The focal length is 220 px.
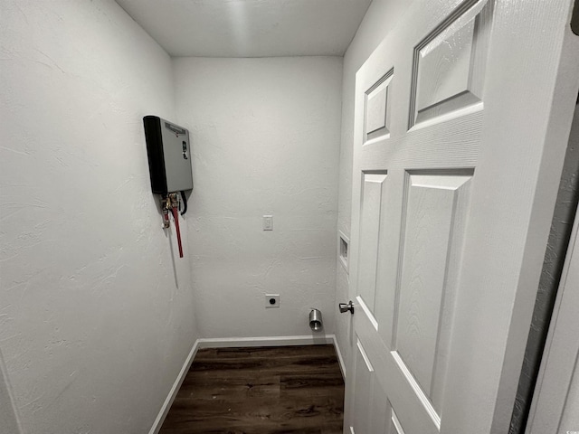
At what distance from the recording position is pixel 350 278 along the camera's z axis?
3.40 ft

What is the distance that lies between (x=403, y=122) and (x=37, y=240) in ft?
3.68

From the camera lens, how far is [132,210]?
1.11 m

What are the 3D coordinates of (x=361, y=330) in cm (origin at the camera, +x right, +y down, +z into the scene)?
(29, 45, 89)

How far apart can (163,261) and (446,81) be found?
5.03 ft

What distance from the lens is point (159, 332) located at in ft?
4.36

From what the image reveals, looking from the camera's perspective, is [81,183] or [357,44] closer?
[81,183]

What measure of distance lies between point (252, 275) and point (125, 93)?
137 centimetres

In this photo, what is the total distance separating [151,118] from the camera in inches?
46.5

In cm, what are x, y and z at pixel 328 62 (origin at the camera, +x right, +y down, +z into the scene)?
(26, -103, 150)

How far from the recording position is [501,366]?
336 millimetres

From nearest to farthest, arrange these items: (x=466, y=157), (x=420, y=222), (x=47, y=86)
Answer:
1. (x=466, y=157)
2. (x=420, y=222)
3. (x=47, y=86)

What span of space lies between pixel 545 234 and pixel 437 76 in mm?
356

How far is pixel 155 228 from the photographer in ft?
4.25

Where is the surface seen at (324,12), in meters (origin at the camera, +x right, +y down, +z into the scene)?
(0.17, -0.99, 1.08)

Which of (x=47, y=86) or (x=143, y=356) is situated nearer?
(x=47, y=86)

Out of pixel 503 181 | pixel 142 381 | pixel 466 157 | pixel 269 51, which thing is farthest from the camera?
pixel 269 51

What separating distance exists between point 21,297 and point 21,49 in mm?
725

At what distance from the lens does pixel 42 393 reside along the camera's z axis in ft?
2.28

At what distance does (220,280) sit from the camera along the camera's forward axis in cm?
178

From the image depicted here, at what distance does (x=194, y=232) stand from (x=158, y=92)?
3.07 ft

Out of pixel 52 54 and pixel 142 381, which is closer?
pixel 52 54

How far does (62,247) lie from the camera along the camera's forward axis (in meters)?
0.77
